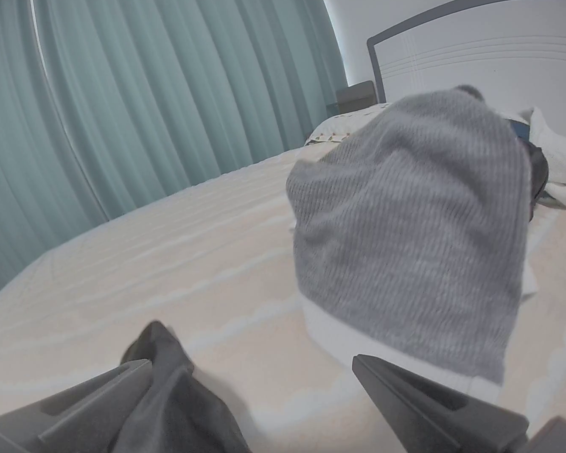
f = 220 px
The point at (257, 58) from the point at (247, 373), distance? Measure in cm. No need to be exact.

They're about 147 centimeters apart.

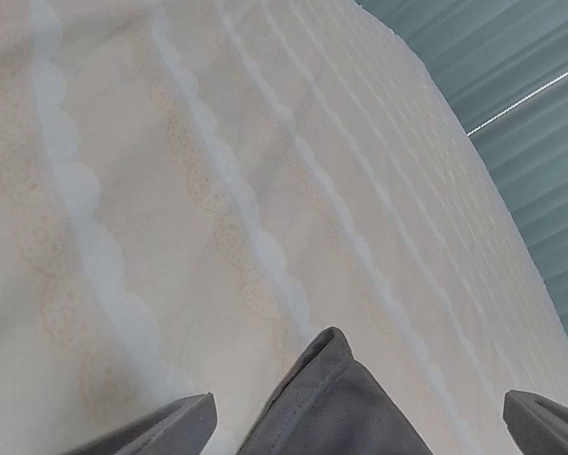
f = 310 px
The point at (439, 452) from the point at (215, 335), distance? Measure in cm. No need to be exact.

They're about 18 centimeters apart.

